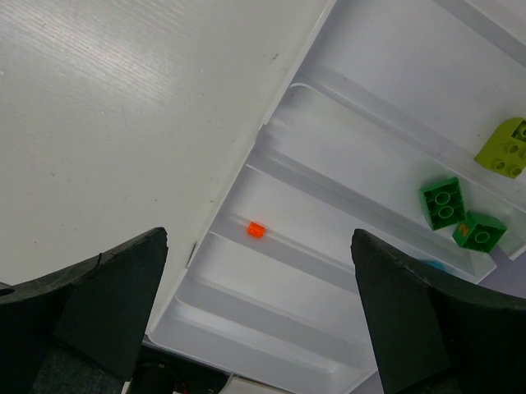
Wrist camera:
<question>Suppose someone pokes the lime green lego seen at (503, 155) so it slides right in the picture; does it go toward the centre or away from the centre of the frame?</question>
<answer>away from the centre</answer>
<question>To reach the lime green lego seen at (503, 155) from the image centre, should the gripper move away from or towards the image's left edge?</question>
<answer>away from</answer>
